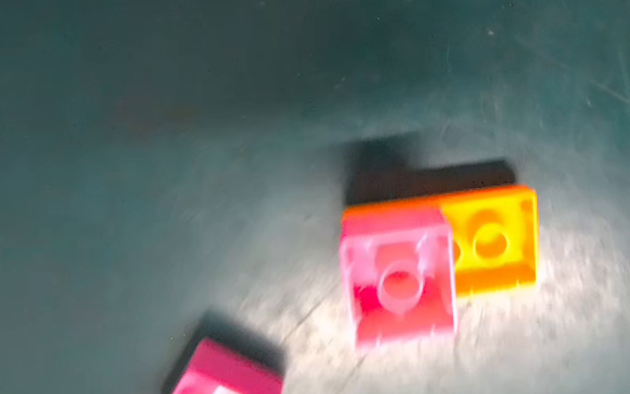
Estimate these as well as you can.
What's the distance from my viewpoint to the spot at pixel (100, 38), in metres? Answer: 0.172 metres
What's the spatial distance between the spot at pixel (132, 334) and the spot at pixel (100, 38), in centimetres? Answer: 8.8 centimetres
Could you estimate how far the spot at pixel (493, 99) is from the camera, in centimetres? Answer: 16.5 centimetres
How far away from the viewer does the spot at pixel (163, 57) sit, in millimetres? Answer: 171 millimetres
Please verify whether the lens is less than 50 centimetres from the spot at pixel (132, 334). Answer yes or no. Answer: yes
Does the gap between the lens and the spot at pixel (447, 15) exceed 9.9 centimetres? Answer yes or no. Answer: yes
